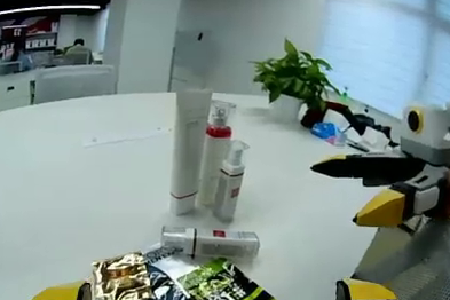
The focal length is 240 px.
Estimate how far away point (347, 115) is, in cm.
116.5
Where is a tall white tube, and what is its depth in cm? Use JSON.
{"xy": [189, 152], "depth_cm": 32.1}
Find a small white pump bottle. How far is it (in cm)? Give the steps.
Position in the image: (230, 183)
Opposite edges: (221, 221), (238, 139)
Size in the image = √((238 - 221)² + (221 - 139)²) = 84 px
Physical size ≈ 12.4 cm
Distance from the camera = focal length × physical size / size in the image = 240 × 12.4 / 84 = 35.4 cm
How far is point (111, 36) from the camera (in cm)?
239.7
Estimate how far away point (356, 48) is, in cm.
167.2
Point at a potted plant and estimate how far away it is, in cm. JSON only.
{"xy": [298, 78], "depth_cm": 89.8}
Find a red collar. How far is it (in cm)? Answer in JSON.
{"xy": [218, 132], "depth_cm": 34.3}
